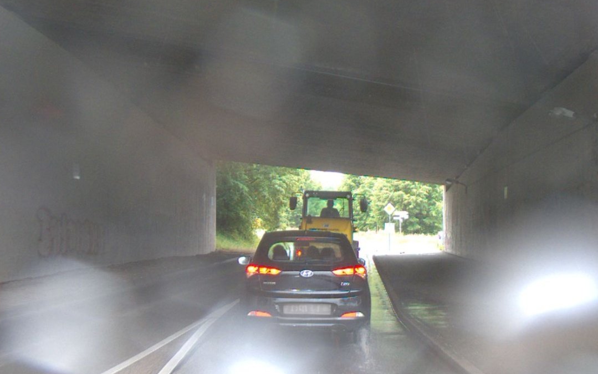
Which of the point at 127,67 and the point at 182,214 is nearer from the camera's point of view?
the point at 127,67

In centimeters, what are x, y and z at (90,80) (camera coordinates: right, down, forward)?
(-637, -309, 2762)

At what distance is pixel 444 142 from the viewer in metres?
42.5

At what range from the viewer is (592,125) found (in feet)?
72.1

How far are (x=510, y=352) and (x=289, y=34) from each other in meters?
15.2

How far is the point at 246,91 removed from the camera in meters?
32.4

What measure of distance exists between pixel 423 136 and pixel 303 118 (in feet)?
21.0

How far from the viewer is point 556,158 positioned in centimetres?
2624

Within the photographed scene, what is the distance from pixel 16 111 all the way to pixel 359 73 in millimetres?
11298

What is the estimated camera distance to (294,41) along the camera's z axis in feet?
81.4

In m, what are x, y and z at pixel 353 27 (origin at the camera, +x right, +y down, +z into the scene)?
(1.39, -3.84, 22.80)

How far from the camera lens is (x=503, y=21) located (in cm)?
2126

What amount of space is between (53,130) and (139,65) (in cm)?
577

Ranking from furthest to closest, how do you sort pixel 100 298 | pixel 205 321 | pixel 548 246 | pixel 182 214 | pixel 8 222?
pixel 182 214, pixel 548 246, pixel 8 222, pixel 100 298, pixel 205 321

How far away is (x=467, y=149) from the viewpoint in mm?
44004

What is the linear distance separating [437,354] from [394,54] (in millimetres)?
15726

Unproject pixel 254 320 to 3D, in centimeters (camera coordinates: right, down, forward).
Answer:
(-55, 156, 1093)

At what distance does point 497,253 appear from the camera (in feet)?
121

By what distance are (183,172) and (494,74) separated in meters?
18.7

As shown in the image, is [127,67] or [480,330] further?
[127,67]

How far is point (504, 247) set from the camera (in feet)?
115

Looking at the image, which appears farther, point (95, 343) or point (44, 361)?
point (95, 343)

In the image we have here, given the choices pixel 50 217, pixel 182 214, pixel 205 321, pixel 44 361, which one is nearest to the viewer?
pixel 44 361
